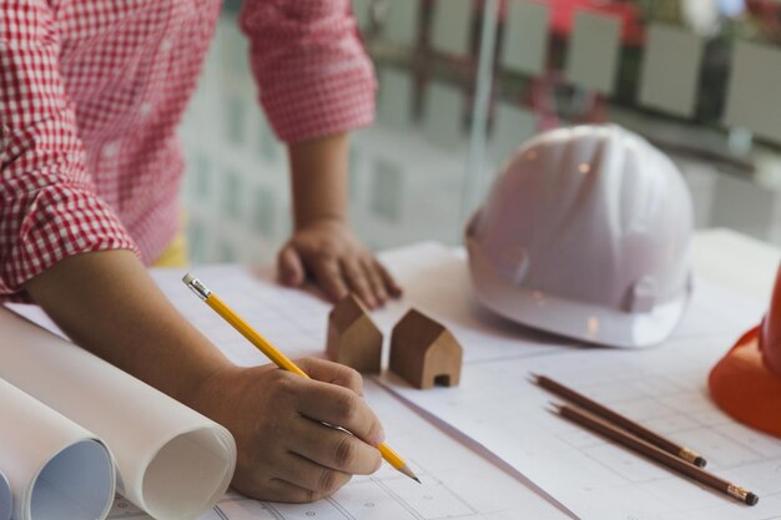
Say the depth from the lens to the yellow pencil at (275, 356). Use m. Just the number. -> 1.30
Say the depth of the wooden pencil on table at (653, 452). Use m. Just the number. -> 1.39
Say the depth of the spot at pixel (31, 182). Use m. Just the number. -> 1.36
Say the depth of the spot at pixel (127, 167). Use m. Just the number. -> 1.77
